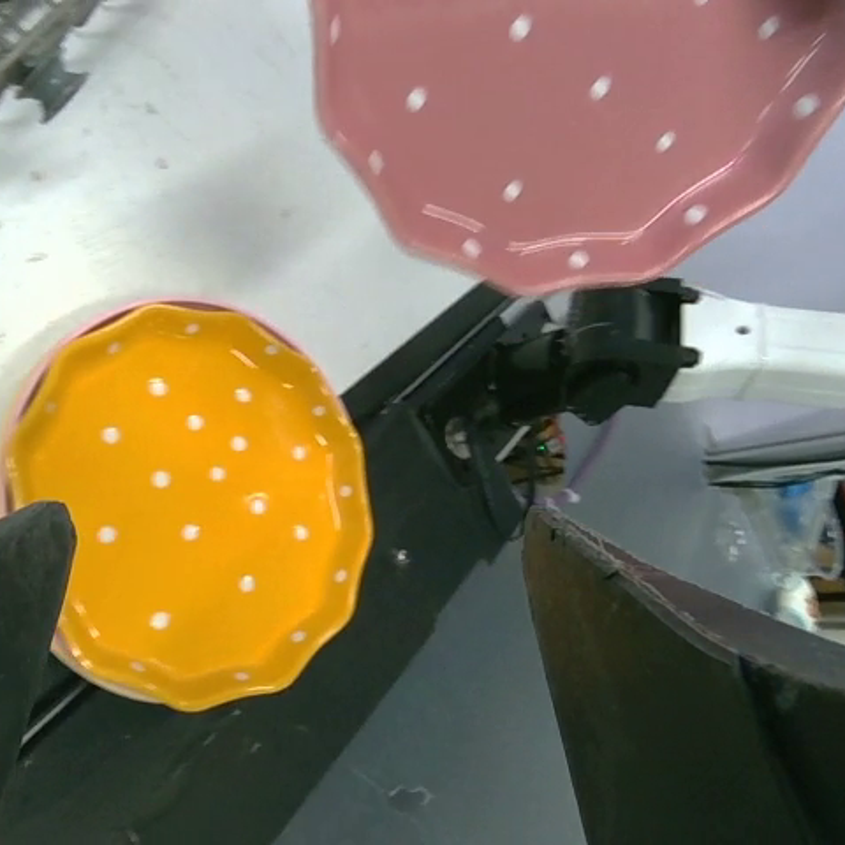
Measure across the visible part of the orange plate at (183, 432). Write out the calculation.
True size ≈ 19.4 cm
Edge pixels: (127, 316), (267, 690)
Size in pixels = √((267 − 127)² + (690 − 316)²) = 399 px
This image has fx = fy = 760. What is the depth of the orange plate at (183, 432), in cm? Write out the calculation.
Depth = focal length × true size ÷ size in pixels = 760 × 19.4 ÷ 399 = 37.0 cm
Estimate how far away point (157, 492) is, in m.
0.371
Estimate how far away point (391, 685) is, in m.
0.483
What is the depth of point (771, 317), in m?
0.480
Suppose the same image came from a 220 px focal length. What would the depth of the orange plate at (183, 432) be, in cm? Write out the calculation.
Depth = focal length × true size ÷ size in pixels = 220 × 19.4 ÷ 399 = 10.7 cm
